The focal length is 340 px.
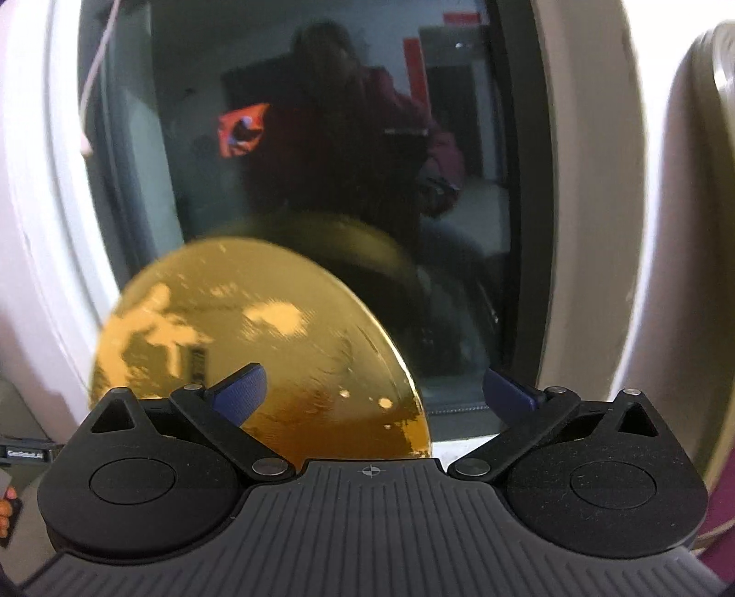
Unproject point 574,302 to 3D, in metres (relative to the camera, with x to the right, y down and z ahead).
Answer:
(0.179, 0.011, 0.271)

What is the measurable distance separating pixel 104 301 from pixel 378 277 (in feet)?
1.02

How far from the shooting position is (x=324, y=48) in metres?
0.22

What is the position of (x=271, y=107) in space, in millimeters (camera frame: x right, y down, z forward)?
(-84, -148, 240)

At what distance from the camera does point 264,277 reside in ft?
0.75

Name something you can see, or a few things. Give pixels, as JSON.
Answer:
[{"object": "dark window pane", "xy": [322, 152]}]

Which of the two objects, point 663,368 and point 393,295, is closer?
point 663,368

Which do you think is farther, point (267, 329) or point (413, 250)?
point (413, 250)

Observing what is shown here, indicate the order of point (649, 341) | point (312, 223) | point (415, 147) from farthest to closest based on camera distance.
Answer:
point (312, 223) → point (415, 147) → point (649, 341)

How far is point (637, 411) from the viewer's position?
0.221 feet

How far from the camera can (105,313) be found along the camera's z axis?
0.983 feet

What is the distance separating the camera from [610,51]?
0.15 meters

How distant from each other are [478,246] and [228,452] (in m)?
0.25

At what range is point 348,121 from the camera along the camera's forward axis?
241 mm

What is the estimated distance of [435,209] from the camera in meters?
0.27

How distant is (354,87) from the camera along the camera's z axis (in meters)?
0.23

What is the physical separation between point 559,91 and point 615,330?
189mm

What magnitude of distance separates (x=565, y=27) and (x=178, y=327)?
0.38 metres
